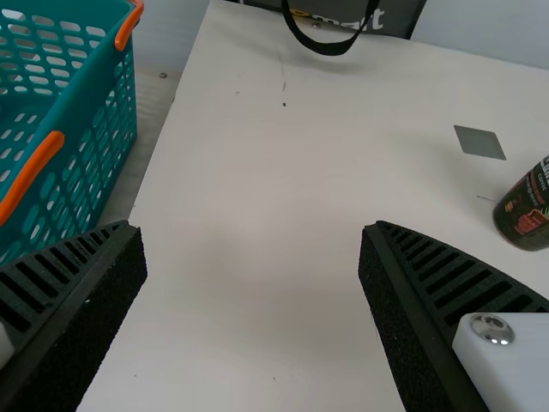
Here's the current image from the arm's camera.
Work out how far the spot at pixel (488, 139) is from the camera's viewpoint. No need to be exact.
17 in
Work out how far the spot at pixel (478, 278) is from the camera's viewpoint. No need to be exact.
3 in
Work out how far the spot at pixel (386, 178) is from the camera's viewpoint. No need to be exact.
15 in
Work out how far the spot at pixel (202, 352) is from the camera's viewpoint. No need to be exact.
9 in
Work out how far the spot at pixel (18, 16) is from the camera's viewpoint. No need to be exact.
17 in
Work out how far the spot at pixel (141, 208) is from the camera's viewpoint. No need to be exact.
12 in
